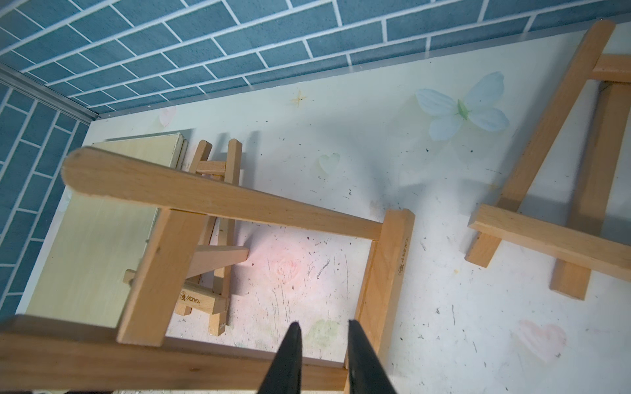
I want to know the distance between the gripper fingertips and the easel @ [520, 233].
a. 0.112 m
b. 0.212 m
c. 0.060 m
d. 0.032 m
b
